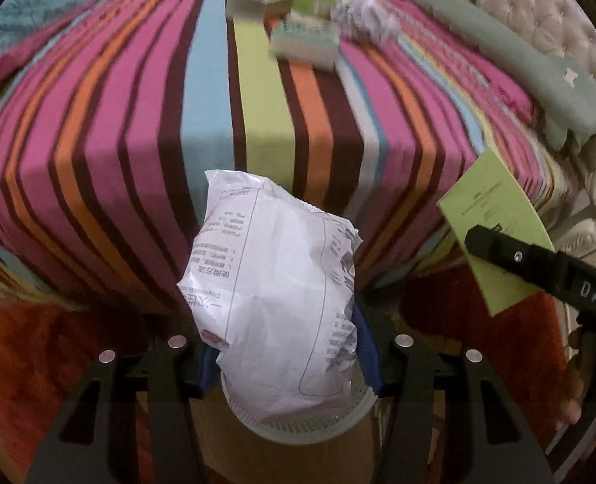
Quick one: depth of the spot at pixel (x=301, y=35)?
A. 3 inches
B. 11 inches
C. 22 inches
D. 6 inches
D
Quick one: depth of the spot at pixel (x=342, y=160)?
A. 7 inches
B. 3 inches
A
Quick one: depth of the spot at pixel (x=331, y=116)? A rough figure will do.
6 inches
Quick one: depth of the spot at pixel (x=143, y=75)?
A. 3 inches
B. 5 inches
B
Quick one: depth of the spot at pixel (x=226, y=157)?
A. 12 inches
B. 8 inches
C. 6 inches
C
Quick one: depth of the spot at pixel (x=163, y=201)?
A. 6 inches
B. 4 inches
A
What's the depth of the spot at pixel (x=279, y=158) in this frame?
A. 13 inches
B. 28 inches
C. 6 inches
C
